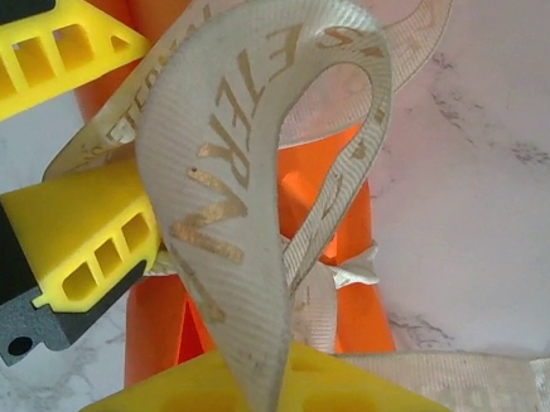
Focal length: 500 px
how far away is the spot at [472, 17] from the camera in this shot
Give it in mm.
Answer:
about 181mm
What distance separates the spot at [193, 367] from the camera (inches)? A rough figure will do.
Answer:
about 3in
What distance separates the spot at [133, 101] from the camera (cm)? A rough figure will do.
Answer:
about 13cm
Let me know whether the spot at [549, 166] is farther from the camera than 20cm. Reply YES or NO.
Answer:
NO
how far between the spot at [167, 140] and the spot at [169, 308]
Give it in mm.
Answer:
about 114mm
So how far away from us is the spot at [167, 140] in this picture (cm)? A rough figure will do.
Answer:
about 7cm
